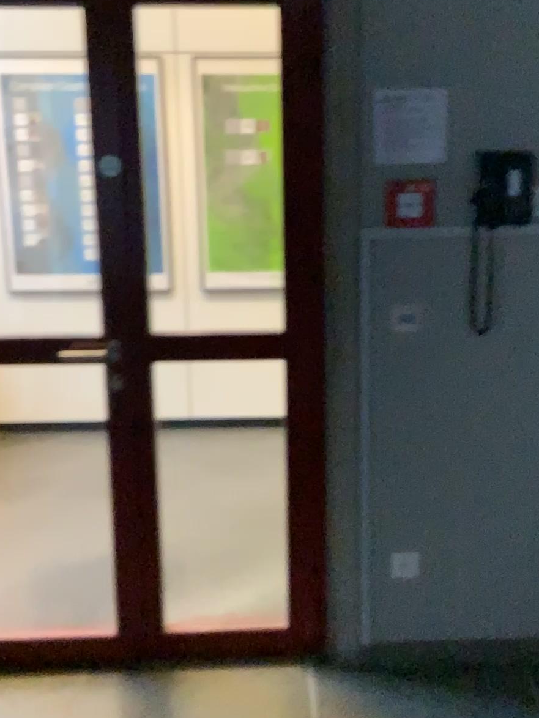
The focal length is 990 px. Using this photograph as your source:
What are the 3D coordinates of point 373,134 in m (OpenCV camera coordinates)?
(0.31, -0.66, 2.89)

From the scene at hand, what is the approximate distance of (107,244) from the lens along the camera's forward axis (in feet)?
9.91

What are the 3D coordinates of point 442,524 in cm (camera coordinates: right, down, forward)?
(55, 53, 314)

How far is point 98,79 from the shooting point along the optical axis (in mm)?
2888

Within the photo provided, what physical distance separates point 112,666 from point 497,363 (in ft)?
5.14

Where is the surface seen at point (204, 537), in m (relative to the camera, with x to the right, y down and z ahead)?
(-0.28, 0.77, 4.28)

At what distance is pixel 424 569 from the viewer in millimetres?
3181

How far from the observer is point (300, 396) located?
3.10 meters

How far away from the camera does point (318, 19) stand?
286cm

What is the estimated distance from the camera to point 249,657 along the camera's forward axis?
3.24 metres

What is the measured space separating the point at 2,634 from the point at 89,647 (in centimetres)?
30

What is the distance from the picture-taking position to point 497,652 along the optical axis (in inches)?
126

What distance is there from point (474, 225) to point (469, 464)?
2.46 feet

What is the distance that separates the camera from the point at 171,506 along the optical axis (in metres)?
4.71

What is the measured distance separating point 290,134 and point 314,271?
16.4 inches

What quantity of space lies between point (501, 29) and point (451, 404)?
1.12 m

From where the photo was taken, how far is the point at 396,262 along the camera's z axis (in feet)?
9.73
